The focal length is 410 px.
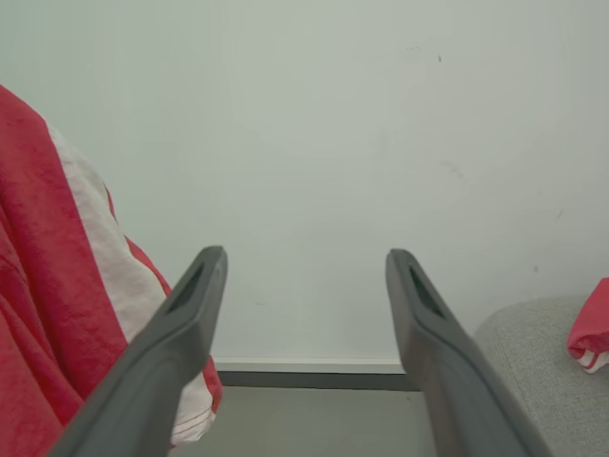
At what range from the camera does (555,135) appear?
1.888 feet

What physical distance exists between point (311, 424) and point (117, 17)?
762 mm

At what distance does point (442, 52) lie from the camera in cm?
56.6

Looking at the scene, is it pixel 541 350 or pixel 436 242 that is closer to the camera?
pixel 541 350

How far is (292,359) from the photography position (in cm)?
80.8

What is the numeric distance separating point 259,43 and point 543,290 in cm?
60.3

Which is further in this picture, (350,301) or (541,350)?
(350,301)

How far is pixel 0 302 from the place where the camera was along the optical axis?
190mm

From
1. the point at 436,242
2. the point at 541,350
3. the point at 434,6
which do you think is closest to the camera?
the point at 541,350

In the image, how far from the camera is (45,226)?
213mm

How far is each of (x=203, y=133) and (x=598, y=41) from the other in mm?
587

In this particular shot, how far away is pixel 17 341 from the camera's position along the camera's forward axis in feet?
0.630

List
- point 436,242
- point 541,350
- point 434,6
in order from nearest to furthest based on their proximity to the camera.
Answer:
point 541,350 < point 434,6 < point 436,242

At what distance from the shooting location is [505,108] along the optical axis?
1.890ft

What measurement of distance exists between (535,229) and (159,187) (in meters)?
0.633

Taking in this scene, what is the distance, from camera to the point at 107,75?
66.5 centimetres

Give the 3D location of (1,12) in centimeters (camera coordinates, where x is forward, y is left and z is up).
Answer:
(65.9, 50.1, 35.6)

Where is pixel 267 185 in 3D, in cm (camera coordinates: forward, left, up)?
(68.4, 6.5, 7.2)

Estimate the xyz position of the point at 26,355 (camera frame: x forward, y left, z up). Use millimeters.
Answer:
(193, 135, -61)

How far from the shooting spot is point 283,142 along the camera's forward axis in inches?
25.72

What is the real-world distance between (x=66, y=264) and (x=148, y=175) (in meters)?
0.535

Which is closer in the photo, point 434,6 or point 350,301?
point 434,6

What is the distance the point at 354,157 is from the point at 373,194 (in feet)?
0.225
